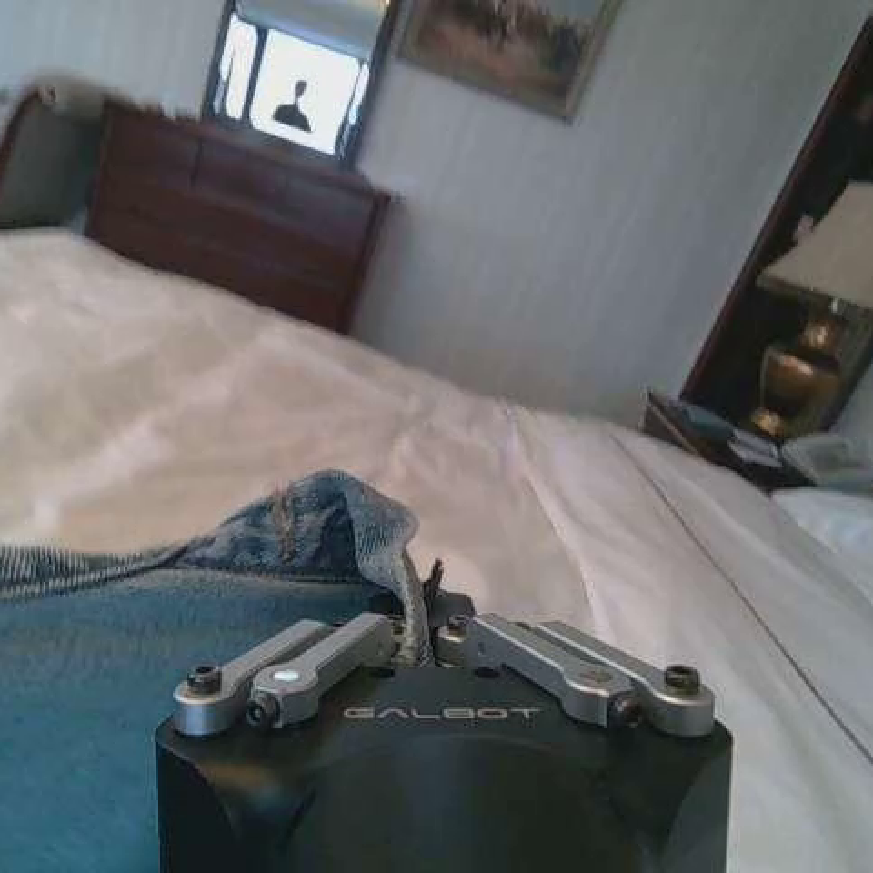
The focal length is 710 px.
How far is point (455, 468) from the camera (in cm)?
101.7
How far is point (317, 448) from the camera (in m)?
0.918
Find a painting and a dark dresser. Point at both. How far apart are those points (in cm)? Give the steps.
Painting: at (526, 50), depth: about 292.3 cm
Dark dresser: at (219, 208), depth: about 278.0 cm
Gap across the image: about 142.4 cm
Depth gap = 292.3 - 278.0 = 14.3 cm
Distance = sqrt(gap across the image^2 + depth gap^2) = sqrt(142.4^2 + 14.3^2) = 143.1 cm
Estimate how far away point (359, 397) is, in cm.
116.9
